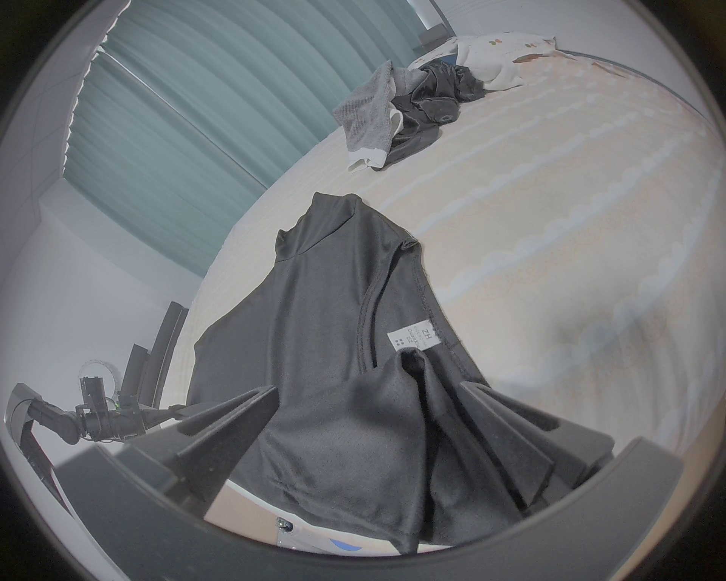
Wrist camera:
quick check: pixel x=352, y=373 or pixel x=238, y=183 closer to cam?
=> Pixel x=352, y=373, it seems.
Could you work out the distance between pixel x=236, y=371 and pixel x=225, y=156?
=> Just about 69.5 inches.
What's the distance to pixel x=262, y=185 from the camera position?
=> Its depth is about 56.6 inches.
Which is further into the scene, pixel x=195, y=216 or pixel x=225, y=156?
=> My answer is pixel x=195, y=216.
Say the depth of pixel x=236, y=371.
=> Depth: 10.1 inches.
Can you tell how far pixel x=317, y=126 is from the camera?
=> About 45.2 inches.
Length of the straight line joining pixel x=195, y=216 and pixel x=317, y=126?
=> My estimate is 57.6 inches.
